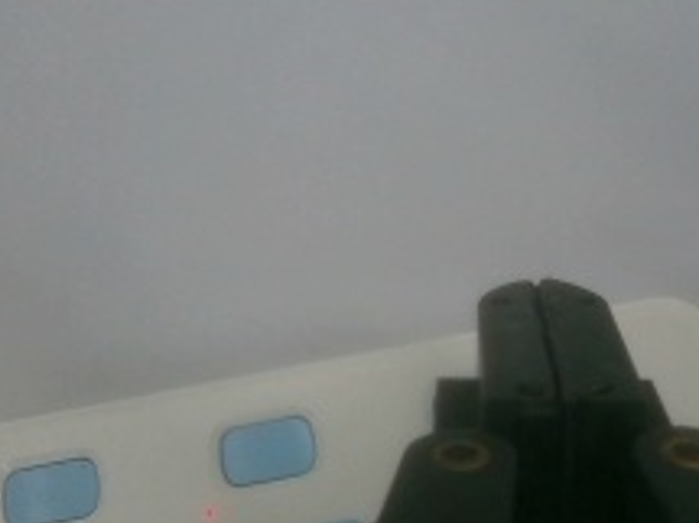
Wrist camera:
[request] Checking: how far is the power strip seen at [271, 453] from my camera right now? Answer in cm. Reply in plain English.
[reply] Its depth is about 13.9cm.
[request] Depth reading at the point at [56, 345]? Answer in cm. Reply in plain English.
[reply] It's 18.7cm away.
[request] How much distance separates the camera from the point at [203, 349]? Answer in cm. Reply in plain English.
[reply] Its depth is about 18.0cm.
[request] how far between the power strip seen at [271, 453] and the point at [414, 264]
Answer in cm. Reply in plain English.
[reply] I get 6.1cm.
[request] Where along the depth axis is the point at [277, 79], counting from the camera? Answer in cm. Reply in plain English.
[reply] 19.9cm, roughly.
